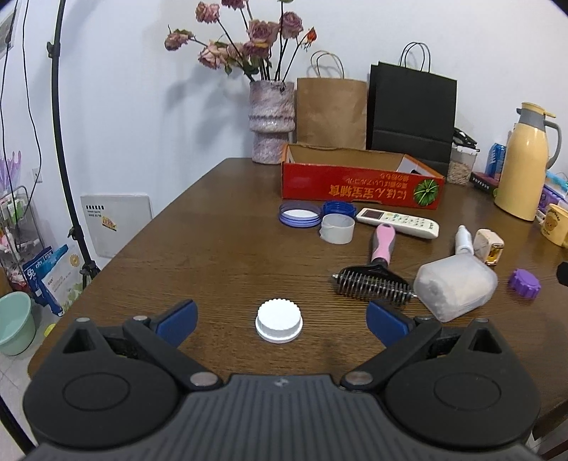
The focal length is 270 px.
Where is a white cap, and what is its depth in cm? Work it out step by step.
Location: (279, 322)
Edges: (255, 321), (302, 321)
Size in the image = 302 - 255 = 47 px
Actual size ~ 3.9 cm
Distance from the camera = focal length * actual size / size in the image = 270 * 3.9 / 47 = 22.4 cm
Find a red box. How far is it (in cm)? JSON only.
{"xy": [314, 173], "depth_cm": 45.4}
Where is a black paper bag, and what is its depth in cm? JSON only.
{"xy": [411, 106], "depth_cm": 59.8}
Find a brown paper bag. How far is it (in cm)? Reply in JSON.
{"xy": [332, 106], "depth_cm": 67.0}
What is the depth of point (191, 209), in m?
0.439
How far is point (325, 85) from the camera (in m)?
0.653
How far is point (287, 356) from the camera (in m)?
0.194
